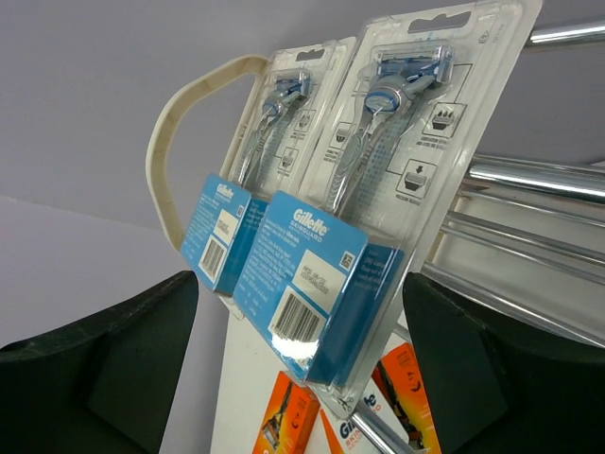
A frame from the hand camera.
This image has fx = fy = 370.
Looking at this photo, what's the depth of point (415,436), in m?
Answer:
0.472 metres
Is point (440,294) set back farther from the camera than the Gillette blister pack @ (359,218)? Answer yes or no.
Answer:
no
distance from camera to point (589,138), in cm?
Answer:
38.1 centimetres
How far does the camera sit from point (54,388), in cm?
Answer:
6.5 centimetres
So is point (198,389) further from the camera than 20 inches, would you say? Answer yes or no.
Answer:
yes
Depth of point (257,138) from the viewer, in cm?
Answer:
26.7 centimetres
